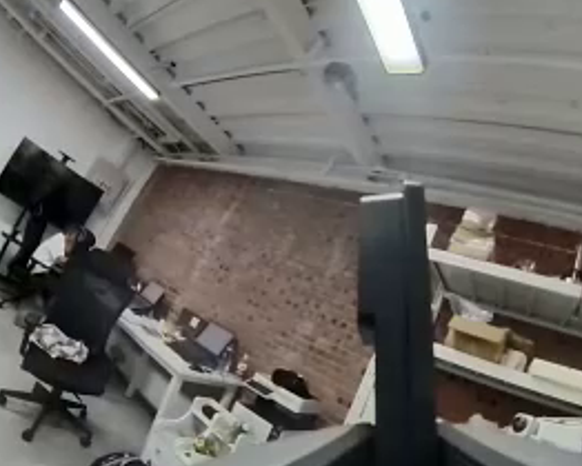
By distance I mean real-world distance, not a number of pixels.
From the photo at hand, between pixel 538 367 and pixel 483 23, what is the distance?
1.655 meters

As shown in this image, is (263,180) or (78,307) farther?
(263,180)

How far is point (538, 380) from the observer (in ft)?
3.202

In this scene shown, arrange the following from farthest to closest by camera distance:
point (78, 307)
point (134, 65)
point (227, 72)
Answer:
point (134, 65) → point (227, 72) → point (78, 307)

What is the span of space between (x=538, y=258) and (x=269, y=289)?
6.908 ft

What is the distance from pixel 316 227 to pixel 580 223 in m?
2.074

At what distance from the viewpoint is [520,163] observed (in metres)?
2.018

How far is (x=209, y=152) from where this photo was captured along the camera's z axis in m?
4.605

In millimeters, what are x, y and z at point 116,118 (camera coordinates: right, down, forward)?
(-2552, -1640, 4801)

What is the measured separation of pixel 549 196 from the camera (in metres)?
2.088

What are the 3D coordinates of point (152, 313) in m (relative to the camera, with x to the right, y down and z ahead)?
(-1.461, 0.808, 3.480)

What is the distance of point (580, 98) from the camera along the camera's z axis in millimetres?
1335

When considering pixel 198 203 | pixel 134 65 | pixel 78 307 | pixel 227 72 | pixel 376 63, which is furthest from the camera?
pixel 198 203

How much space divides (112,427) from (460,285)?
270.6 centimetres

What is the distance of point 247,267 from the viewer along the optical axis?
3.147 meters

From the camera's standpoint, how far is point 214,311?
3.092 metres

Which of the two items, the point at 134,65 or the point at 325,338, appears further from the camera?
the point at 134,65

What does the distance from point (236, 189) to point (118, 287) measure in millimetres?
1766

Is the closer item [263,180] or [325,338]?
[325,338]

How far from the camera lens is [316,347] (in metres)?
2.354

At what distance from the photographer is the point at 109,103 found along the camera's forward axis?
4.353 m

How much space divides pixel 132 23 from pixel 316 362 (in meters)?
3.441

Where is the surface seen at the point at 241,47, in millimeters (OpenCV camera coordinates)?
(-445, -1461, 2597)
